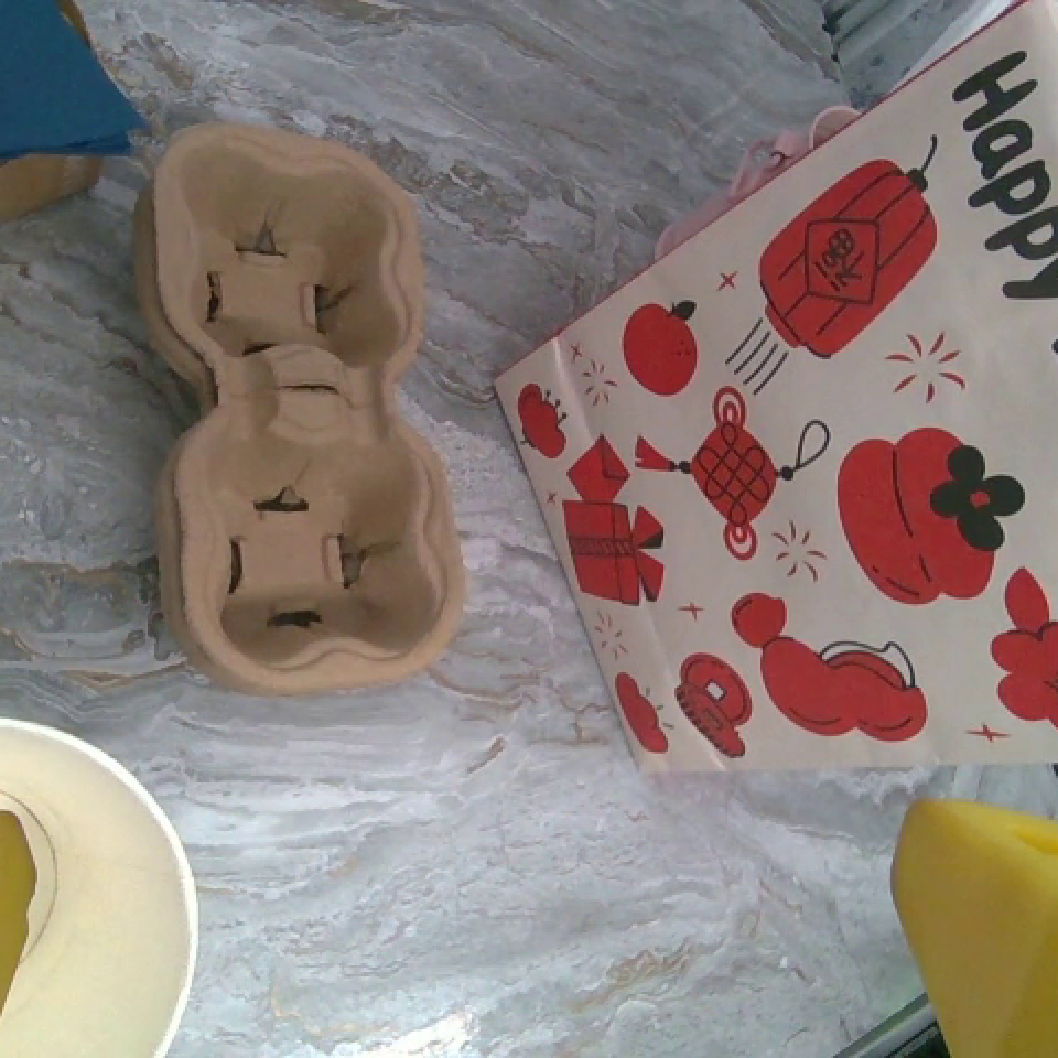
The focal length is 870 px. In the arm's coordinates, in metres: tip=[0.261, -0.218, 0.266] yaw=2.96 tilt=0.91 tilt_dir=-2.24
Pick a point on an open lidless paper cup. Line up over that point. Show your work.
Open lidless paper cup: at (62, 862)
Where the gripper would land: (200, 837)
Gap right in the image ≈ -0.013 m
Gap up in the image ≈ -0.010 m
Image right, in the arm's axes = (cos(yaw), sin(yaw)) = (cos(2.96), sin(2.96)) = (-0.984, 0.181)
Image up, in the arm's axes = (-sin(yaw), cos(yaw)) = (-0.181, -0.984)
Move = gap right · image right + gap up · image up = -0.013 · (-0.984, 0.181) + (-0.010) · (-0.181, -0.984) = (0.015, 0.007) m
Goal = tip + move = (0.261, -0.218) + (0.015, 0.007) = (0.276, -0.211) m
Distance to move = √(0.015² + 0.007²) = 0.017 m
Lined up to begin with (within 0.02 m)? 0.017 < 0.02, so yes
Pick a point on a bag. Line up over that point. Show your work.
Bag: at (876, 441)
Where the gripper would land: (200, 837)
Gap right in the image ≈ 0.196 m
Gap up in the image ≈ 0.117 m
Image right, in the arm's axes = (cos(yaw), sin(yaw)) = (cos(2.96), sin(2.96)) = (-0.984, 0.181)
Image up, in the arm's axes = (-sin(yaw), cos(yaw)) = (-0.181, -0.984)
Move = gap right · image right + gap up · image up = 0.196 · (-0.984, 0.181) + 0.117 · (-0.181, -0.984) = (-0.214, -0.080) m
Goal = tip + move = (0.261, -0.218) + (-0.214, -0.080) = (0.047, -0.298) m
Distance to move = √((-0.214)² + (-0.080)²) = 0.228 m
Lined up to begin with (within 0.02 m)? 0.228 ≥ 0.02, so no
